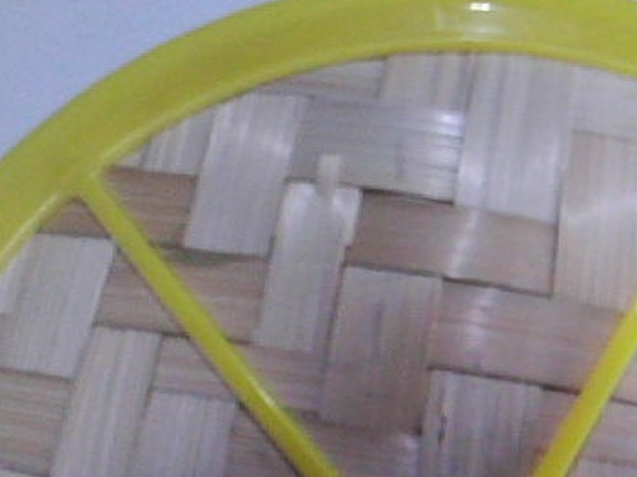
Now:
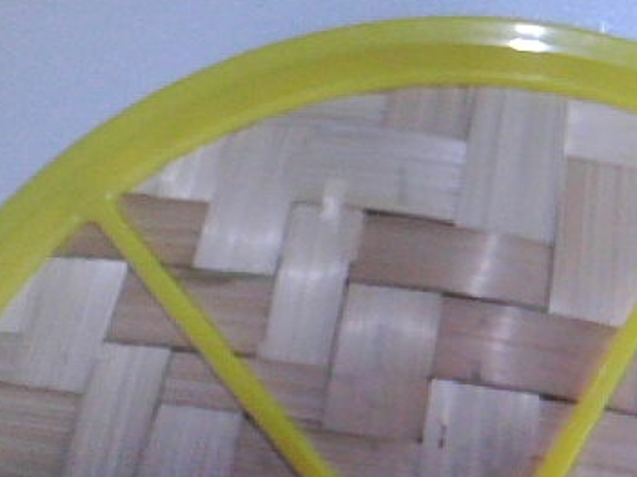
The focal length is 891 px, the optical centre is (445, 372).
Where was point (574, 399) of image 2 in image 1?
moved
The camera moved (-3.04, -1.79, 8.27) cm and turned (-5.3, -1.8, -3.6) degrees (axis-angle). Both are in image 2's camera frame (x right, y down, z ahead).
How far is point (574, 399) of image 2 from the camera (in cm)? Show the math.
In image 1: it moved, so can't triangulate
Depth by eye: about 14.8 cm
